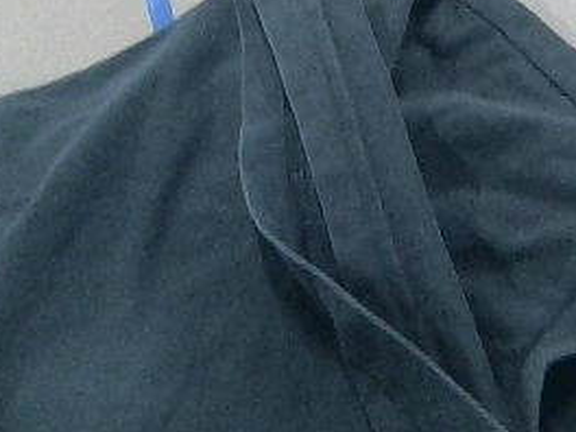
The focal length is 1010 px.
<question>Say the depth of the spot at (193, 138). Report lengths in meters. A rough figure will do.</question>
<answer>0.38 m.</answer>
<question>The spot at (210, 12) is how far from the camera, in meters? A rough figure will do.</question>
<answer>0.40 m.</answer>
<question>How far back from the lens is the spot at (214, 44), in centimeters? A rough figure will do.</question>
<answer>39 cm.</answer>
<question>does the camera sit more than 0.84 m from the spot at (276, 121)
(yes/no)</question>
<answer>No.</answer>
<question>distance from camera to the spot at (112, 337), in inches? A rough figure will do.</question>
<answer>14 in.</answer>
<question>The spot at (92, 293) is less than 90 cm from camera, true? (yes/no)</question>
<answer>Yes.</answer>
